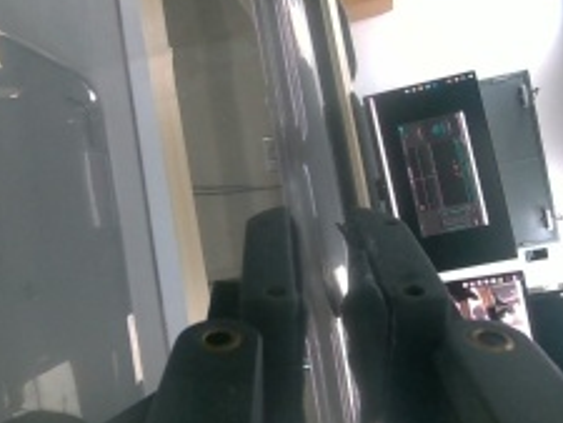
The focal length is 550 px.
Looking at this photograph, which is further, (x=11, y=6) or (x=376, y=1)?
(x=376, y=1)

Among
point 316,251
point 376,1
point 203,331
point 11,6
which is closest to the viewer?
point 203,331

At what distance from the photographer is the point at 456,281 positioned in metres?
1.684

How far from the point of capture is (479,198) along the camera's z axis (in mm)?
1693

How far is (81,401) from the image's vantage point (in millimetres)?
236

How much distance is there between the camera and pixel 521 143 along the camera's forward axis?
3980mm

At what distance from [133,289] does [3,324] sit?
0.331 ft

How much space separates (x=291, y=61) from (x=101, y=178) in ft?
0.688

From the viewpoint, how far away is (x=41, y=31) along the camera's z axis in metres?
0.263

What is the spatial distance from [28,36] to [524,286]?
165.3 centimetres

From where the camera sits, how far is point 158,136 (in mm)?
372

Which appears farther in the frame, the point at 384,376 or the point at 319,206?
the point at 319,206

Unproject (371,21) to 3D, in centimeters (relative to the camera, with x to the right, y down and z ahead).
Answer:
(68.8, -145.4, 418.8)

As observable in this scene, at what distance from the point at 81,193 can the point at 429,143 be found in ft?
5.202

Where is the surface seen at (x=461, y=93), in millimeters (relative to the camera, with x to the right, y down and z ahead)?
(562, -367, 1712)

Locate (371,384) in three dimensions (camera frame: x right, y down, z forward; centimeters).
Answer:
(1.3, 2.5, 8.0)

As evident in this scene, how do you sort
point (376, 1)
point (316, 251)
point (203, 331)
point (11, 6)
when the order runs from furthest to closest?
point (376, 1) → point (11, 6) → point (316, 251) → point (203, 331)

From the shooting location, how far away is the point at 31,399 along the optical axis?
20.8cm

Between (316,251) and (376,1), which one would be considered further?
(376,1)

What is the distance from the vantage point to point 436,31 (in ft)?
13.486

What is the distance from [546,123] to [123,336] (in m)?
4.285

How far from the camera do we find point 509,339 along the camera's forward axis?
0.232 ft

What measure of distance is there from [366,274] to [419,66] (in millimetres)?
4325
